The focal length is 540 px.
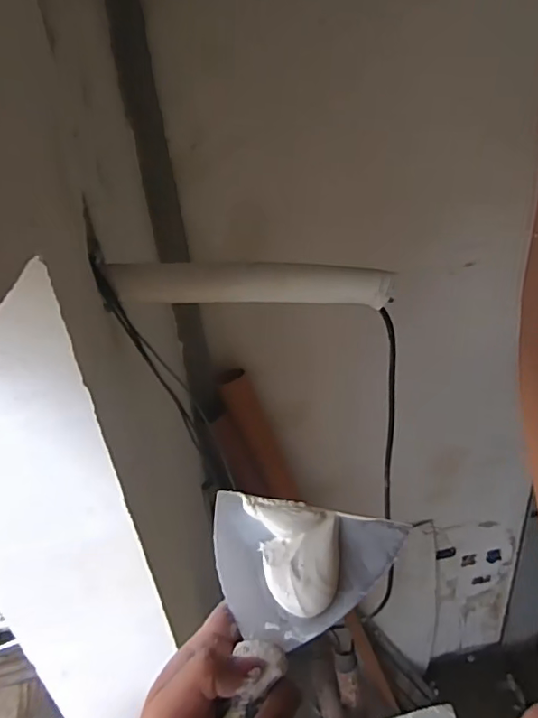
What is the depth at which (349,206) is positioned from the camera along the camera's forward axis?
1.583 m

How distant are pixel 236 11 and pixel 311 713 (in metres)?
1.586

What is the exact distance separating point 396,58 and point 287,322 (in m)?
0.835

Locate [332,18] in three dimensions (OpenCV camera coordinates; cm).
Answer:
(15.6, -80.4, 135.7)

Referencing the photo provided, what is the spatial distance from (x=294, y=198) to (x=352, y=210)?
6.66 inches

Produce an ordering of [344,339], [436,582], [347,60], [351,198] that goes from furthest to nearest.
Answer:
1. [436,582]
2. [344,339]
3. [351,198]
4. [347,60]

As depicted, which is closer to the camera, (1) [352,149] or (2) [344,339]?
(1) [352,149]

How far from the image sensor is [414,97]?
143.6 cm

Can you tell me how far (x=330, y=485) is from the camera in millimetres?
1924

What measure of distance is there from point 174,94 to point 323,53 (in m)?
0.380

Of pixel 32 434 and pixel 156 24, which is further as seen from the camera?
pixel 156 24

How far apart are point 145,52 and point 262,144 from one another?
0.342m

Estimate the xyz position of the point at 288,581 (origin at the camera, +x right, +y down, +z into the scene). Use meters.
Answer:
(0.013, 0.140, 0.330)

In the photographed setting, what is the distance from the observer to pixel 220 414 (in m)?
1.687

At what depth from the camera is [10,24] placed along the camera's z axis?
507mm

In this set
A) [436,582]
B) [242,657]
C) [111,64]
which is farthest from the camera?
[436,582]

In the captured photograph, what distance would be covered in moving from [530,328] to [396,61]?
4.375ft

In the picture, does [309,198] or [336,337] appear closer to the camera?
[309,198]

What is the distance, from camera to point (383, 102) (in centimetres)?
144.7

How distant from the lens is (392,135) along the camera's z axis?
4.859 ft

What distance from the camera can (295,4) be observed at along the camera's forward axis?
134.2 centimetres

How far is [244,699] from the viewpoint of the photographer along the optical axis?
0.970 ft

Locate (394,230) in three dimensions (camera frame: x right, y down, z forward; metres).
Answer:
(0.370, -0.368, 1.591)
